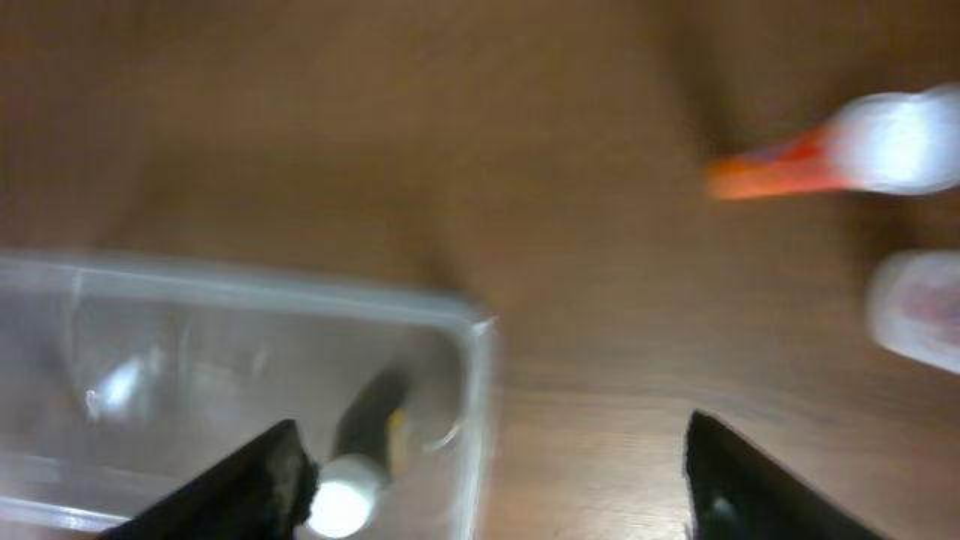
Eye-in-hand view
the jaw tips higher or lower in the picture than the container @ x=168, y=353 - Lower.
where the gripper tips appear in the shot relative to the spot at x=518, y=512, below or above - Above.
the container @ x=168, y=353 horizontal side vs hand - Left.
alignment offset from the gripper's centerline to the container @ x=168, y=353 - Left by 22.0 cm, then down by 12.7 cm.
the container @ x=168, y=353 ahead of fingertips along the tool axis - 21.5 cm.
